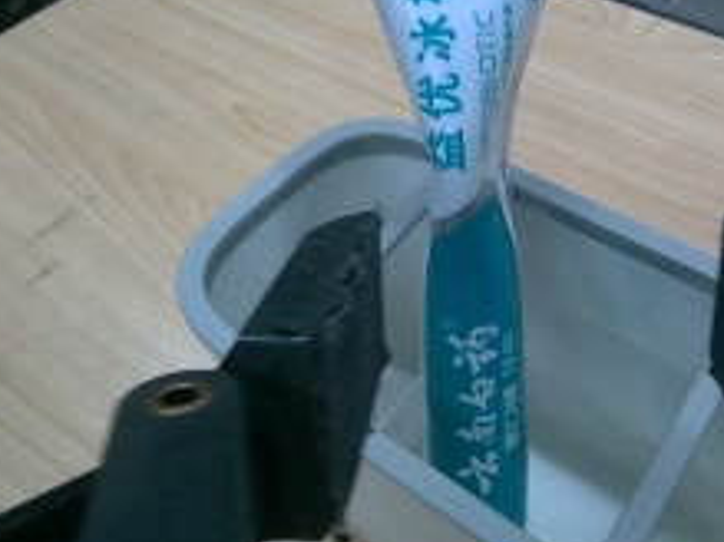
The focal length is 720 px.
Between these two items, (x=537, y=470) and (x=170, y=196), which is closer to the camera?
(x=537, y=470)

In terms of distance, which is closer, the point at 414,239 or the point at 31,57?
the point at 414,239

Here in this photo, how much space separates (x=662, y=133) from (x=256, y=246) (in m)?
0.225

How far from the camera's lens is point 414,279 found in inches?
7.13

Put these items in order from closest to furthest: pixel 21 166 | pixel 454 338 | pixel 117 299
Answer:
pixel 454 338, pixel 117 299, pixel 21 166

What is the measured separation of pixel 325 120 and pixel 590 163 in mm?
132

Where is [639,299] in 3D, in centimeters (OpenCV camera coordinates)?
(6.8, 0.7, 16.8)

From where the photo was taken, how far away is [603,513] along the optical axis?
0.231 metres

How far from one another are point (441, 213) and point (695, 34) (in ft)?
0.986

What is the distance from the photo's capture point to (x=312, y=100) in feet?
1.217

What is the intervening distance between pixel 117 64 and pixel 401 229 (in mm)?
295

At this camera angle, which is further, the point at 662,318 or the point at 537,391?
the point at 537,391

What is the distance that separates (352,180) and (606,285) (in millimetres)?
74

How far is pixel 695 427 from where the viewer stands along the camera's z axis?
0.127 m

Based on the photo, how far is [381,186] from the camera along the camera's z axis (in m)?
0.201

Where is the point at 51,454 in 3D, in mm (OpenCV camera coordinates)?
(-108, 64, 282)

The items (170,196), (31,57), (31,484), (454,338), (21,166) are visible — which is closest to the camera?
(454,338)

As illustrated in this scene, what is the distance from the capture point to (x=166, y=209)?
0.340m

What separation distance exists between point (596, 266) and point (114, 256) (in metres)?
0.226

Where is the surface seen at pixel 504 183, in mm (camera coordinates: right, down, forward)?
(32, -20, 158)

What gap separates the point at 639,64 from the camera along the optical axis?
0.353 m

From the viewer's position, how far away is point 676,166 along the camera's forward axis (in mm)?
311

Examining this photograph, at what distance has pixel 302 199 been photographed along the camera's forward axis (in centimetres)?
19.4
